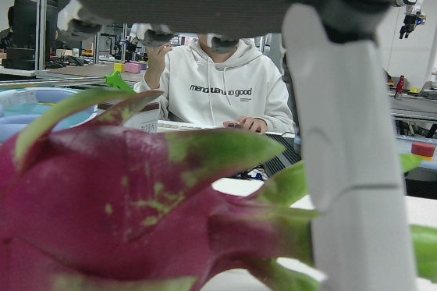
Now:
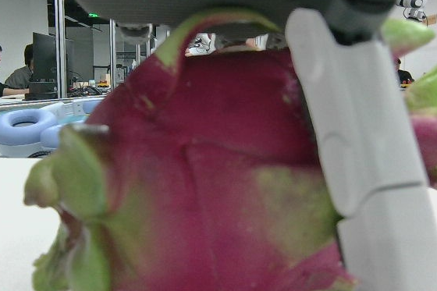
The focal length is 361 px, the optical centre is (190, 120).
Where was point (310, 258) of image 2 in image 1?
out of view
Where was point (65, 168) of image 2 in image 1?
out of view
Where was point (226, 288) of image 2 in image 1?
out of view
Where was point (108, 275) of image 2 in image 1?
out of view
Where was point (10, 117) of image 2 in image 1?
out of view
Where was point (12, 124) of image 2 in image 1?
out of view
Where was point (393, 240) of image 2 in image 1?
out of view
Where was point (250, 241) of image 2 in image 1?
out of view
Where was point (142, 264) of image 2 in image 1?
out of view
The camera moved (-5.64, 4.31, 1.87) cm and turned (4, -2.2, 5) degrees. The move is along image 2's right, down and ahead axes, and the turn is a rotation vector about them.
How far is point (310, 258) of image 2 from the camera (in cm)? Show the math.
In image 1: out of view, so can't triangulate
Depth ≈ 8.4 cm
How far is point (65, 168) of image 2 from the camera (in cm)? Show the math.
In image 1: out of view, so can't triangulate
Depth ≈ 8.5 cm
